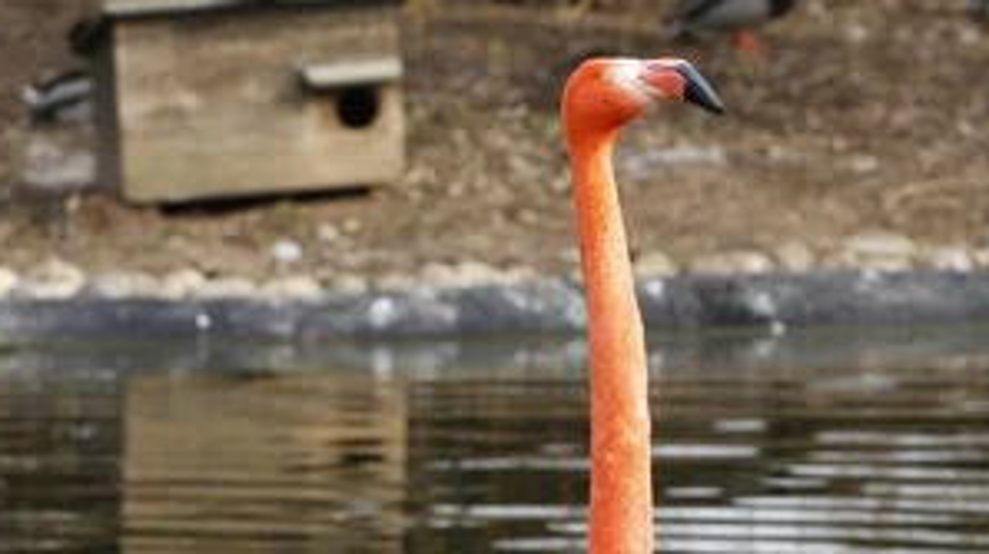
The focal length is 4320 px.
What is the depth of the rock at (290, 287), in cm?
2384.4
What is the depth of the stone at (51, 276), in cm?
2393.0
